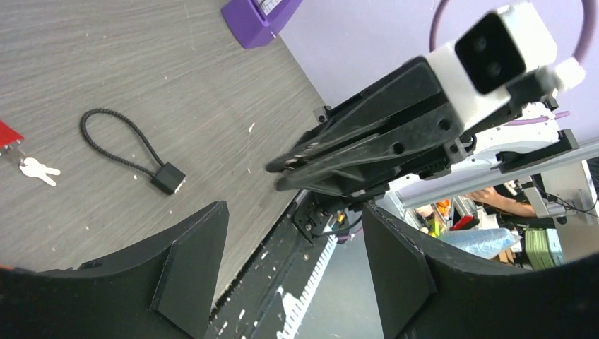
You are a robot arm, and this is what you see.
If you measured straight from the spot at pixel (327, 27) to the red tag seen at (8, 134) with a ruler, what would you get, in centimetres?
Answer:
64.8 centimetres
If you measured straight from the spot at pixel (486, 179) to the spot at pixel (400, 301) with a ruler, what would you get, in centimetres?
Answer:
72.4 centimetres
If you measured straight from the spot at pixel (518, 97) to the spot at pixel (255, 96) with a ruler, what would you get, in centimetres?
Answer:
48.8 centimetres
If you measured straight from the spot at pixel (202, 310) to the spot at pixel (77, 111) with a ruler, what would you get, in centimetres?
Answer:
36.4 centimetres
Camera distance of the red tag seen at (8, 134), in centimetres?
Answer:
29.2 centimetres
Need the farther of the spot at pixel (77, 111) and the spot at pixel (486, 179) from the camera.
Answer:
the spot at pixel (486, 179)
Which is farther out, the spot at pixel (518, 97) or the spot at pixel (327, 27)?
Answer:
the spot at pixel (327, 27)
